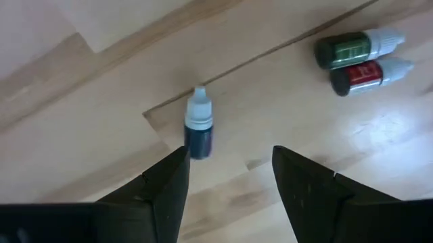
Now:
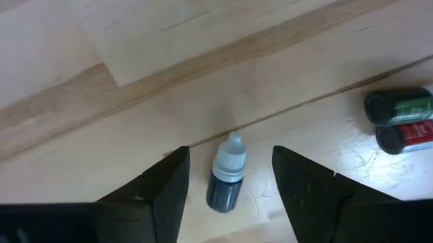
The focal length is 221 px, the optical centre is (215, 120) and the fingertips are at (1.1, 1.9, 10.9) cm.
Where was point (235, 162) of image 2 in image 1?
[203, 111]
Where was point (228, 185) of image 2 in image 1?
[200, 133]
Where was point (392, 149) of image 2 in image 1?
[342, 91]
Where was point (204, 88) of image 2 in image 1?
[167, 49]
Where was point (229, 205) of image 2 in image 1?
[205, 152]
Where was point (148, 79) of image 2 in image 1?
[119, 44]
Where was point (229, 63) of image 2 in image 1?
[186, 24]
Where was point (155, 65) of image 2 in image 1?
[122, 31]
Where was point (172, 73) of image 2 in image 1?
[138, 37]
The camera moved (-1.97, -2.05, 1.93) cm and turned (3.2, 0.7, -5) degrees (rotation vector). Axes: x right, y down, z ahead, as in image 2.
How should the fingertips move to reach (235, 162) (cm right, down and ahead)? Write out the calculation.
Match in image 1: (203, 111)
Lens distortion: small
Without the rotation = (203, 111) rotated by (-3.2, -0.7, 5) degrees = (201, 122)
Disparity in y = 122 - 162 = -40 px
Pixels from centre = 122 - 120 = 2 px
Depth = (focal length * move down - pixels from centre * move ahead) / disparity = (221 * (-2.05) - 2 * 1.93) / (-40) = (-453.05 - 3.86) / (-40) = -456.91 / (-40) = 11.4 cm
Right of the camera = (x - centre x) * depth / focal length = (235 - 215) * 11.4 / 221 = 1.0 cm
Down from the camera = (y - centre y) * depth / focal length = (162 - 120) * 11.4 / 221 = 2.2 cm
From the fingertips = (right, down, depth) - fingertips = (1.0, 2.2, 11.4) - (1.1, 1.9, 10.9) = (-0.1, 0.3, 0.5) cm
Would the fingertips close on that exact spot? yes
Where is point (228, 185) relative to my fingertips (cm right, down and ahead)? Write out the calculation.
Match in image 1: (200, 133)
Lens distortion: small
Without the rotation = (200, 133) rotated by (-3.2, -0.7, 5) degrees = (196, 144)
Disparity in y = 144 - 185 = -41 px
Pixels from centre = 144 - 120 = 24 px
Depth = (focal length * move down - pixels from centre * move ahead) / disparity = (221 * (-2.05) - 24 * 1.93) / (-41) = (-453.05 - 46.32) / (-41) = -499.37 / (-41) = 12.2 cm
Right of the camera = (x - centre x) * depth / focal length = (228 - 215) * 12.2 / 221 = 0.7 cm
Down from the camera = (y - centre y) * depth / focal length = (185 - 120) * 12.2 / 221 = 3.6 cm
From the fingertips = (right, down, depth) - fingertips = (0.7, 3.6, 12.2) - (1.1, 1.9, 10.9) = (-0.4, 1.7, 1.3) cm
Would the fingertips close on that exact spot? no
